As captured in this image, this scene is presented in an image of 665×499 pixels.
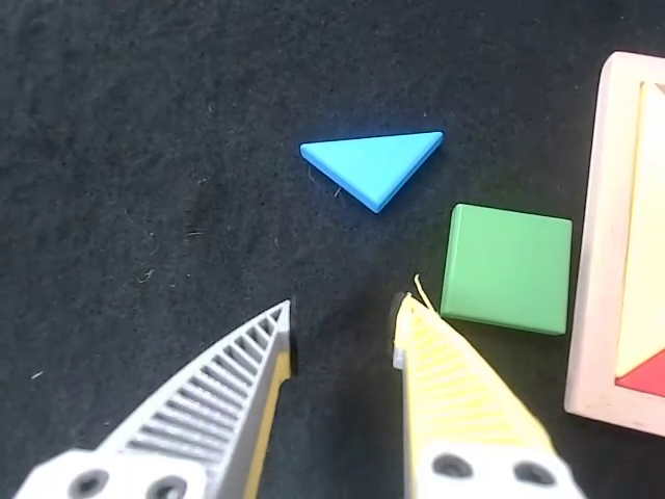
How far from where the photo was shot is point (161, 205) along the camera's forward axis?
16.6 cm

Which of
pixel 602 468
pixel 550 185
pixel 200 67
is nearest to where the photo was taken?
pixel 602 468

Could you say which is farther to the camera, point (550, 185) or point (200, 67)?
point (200, 67)

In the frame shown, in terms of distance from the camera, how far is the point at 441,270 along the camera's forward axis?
0.501ft

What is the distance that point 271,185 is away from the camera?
6.50 inches

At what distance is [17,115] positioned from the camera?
0.181 meters

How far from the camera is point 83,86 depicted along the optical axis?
18.2 cm

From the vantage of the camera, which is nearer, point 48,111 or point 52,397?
point 52,397

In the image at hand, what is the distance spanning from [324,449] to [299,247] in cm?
6.3

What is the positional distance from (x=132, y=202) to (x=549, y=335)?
0.474ft

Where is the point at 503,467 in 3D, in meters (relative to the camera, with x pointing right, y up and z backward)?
(0.026, -0.033, -0.069)

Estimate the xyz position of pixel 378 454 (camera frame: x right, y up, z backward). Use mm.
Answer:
(17, -63, -141)

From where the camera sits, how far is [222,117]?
6.83 inches

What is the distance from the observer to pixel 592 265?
0.466 ft

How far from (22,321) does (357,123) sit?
0.133 meters

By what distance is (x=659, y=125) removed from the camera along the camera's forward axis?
0.508ft

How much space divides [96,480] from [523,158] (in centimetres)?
14.9
